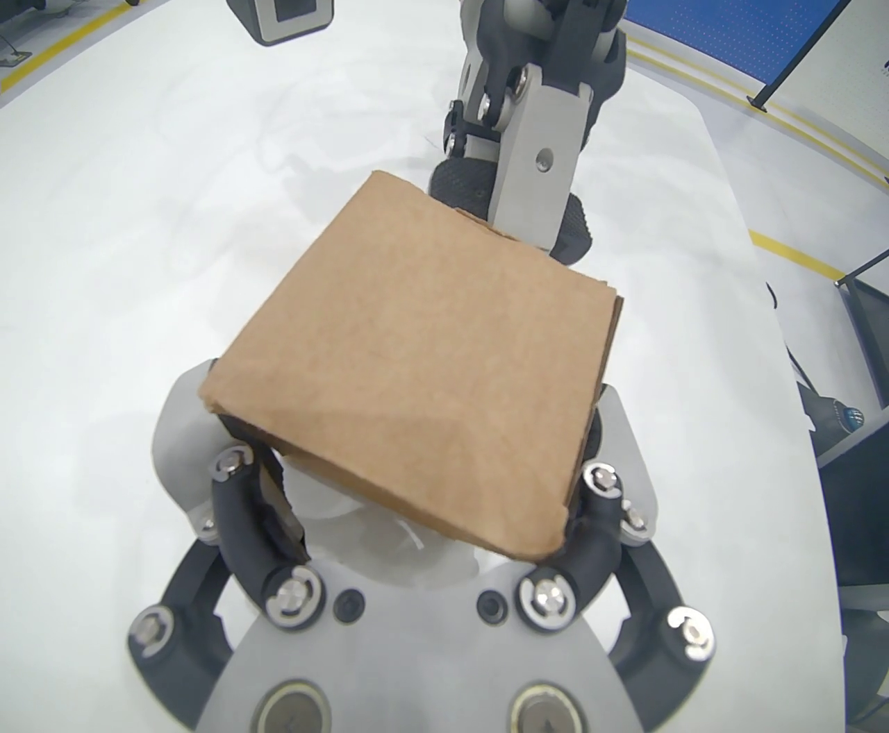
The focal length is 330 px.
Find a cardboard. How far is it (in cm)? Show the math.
Pixel: (424, 362)
Edges: (279, 286), (583, 442)
Apparent span = sqrt((583 - 279)^2 + (442 - 286)^2) = 342 px
Real span ≈ 8.5 cm
Distance = focal length * real span / apparent span = 330 * 8.5 / 342 = 8.2 cm
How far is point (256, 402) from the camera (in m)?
0.071
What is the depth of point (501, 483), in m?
0.072
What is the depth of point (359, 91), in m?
0.257
